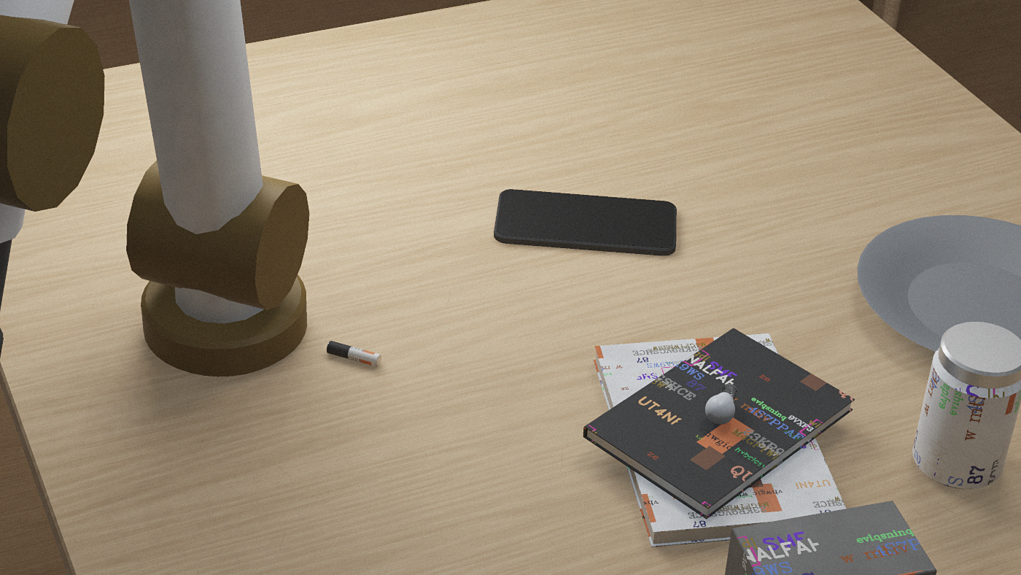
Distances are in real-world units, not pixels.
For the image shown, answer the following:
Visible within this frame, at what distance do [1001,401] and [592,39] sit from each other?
28.79 inches

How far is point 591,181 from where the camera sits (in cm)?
170.3

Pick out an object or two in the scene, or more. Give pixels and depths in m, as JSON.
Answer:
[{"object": "jar", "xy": [970, 406], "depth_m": 1.333}, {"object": "bulb", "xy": [722, 405], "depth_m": 1.381}]

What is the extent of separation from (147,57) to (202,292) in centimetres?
21.9

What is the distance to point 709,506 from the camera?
1.32 m

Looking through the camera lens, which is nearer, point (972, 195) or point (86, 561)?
point (86, 561)

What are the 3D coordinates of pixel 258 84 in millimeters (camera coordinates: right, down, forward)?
(-249, -200, 1819)

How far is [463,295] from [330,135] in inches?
10.93

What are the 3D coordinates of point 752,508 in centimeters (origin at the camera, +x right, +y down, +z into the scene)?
(17.6, 16.1, 133.8)

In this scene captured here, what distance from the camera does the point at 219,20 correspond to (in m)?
1.28

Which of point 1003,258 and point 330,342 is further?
point 1003,258

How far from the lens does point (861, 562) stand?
1219 millimetres

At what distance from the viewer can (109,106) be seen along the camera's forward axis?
5.821ft

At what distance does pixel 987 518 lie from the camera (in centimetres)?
136.2

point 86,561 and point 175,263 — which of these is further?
point 175,263

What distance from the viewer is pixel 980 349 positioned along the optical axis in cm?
133.7

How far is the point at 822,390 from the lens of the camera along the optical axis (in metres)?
1.43

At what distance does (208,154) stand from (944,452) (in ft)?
1.92
